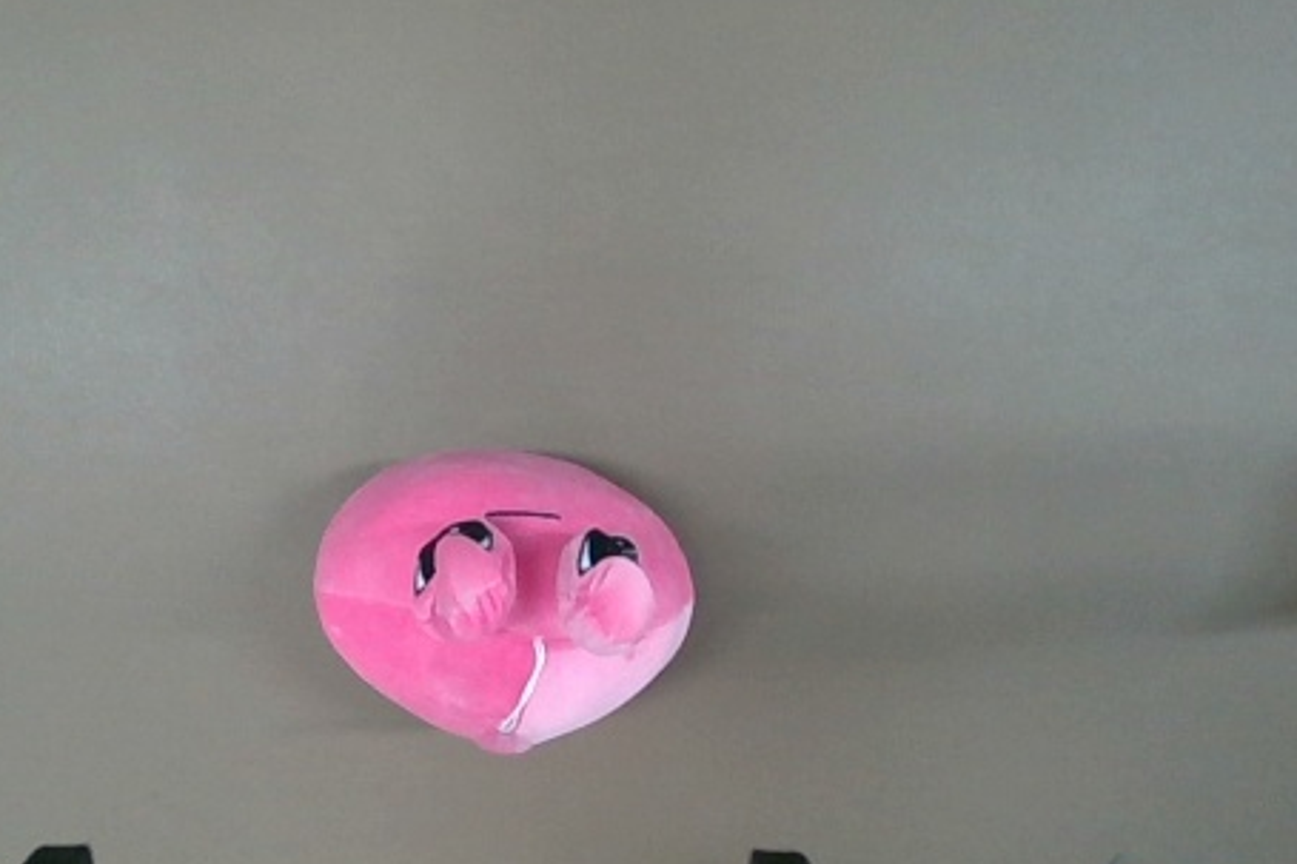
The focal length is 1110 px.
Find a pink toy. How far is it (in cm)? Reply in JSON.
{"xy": [511, 594], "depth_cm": 46.8}
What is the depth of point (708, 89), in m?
0.615
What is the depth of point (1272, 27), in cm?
61.4
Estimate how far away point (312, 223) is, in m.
0.620
